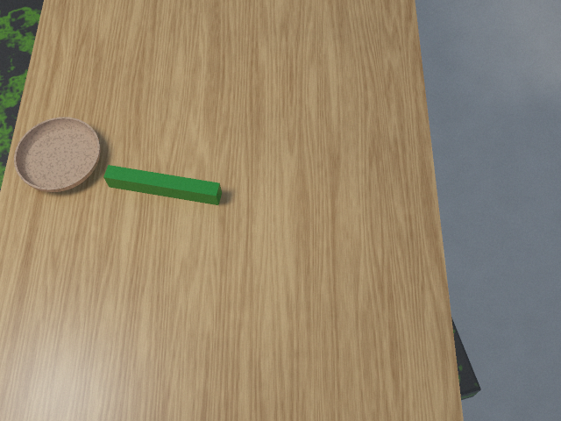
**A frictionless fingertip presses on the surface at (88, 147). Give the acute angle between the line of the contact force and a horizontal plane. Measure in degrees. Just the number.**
90

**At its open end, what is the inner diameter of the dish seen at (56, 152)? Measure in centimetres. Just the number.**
6.9

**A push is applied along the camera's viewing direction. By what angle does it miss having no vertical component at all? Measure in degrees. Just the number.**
63

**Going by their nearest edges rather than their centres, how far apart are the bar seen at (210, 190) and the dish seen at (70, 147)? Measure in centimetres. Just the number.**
1.3

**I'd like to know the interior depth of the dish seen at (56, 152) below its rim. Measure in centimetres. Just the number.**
1.0

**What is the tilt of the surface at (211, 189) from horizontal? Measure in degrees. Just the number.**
0

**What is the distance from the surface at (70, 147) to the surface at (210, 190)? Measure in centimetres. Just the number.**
13.7

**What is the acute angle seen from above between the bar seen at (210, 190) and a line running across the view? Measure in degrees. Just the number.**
11

